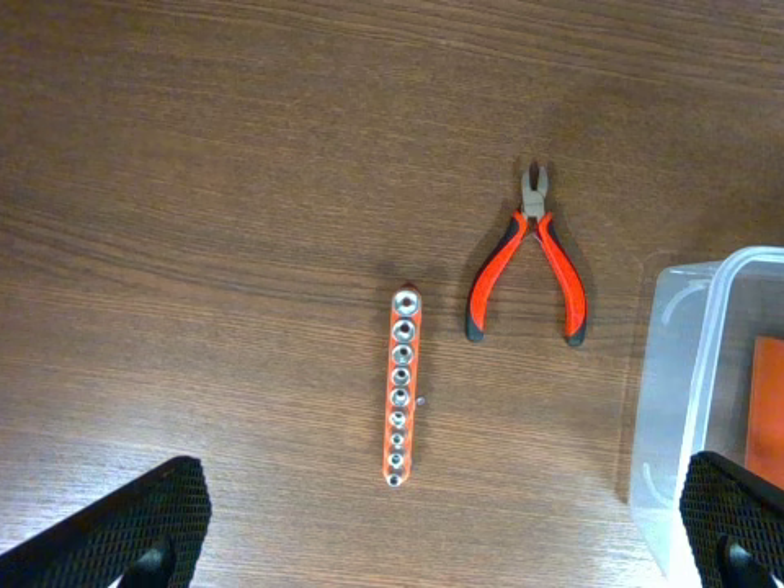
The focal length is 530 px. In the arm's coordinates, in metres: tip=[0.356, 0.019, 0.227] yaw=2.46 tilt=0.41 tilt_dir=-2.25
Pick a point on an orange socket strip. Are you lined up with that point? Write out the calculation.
Orange socket strip: pixel (405, 312)
Going straight down, the gripper lands at: (448, 331)
Gap right in the image: about -0.025 m
Gap up in the image: about 0.013 m
Image right, in the arm's axes = (cos(yaw), sin(yaw)) = (cos(2.46), sin(2.46)) = (-0.777, 0.630)
Image up, in the arm's axes = (-sin(yaw), cos(yaw)) = (-0.630, -0.777)
Move = gap right * image right + gap up * image up = -0.025 * (-0.777, 0.630) + 0.013 * (-0.630, -0.777) = (0.011, -0.026) m
Goal = tip + move = (0.356, 0.019) + (0.011, -0.026) = (0.367, -0.007) m
Length of the move = sqrt(0.011^2 + (-0.026)^2) = 0.028 m
Lined up (within 0.02 m)? 0.028 >= 0.02, so no
